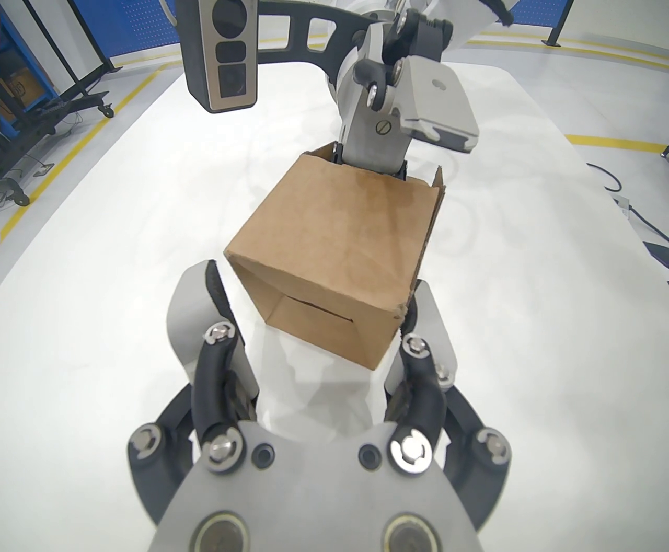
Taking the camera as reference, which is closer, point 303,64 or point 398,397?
point 398,397

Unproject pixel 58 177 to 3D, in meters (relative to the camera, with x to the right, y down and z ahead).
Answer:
(-1.638, -0.646, 1.443)

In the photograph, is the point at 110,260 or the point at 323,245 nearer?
the point at 323,245

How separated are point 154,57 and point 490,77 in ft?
11.667

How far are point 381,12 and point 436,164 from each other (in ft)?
0.504

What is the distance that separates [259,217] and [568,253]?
25.3cm

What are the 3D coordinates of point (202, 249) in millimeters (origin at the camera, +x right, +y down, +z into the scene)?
(-102, -27, 215)

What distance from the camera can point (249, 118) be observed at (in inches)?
13.16

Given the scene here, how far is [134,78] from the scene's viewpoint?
229.5 centimetres

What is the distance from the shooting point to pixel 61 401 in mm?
150

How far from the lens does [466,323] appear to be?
0.171 metres

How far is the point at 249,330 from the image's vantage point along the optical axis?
17.3 cm

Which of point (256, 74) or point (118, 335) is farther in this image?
point (118, 335)

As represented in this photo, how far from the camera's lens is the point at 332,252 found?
107 millimetres

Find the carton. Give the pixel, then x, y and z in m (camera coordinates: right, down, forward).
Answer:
(339,241), at (0.009, -0.017, 0.111)

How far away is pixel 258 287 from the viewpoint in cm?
12.6

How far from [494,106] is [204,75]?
402 millimetres

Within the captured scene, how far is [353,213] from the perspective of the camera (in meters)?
0.120
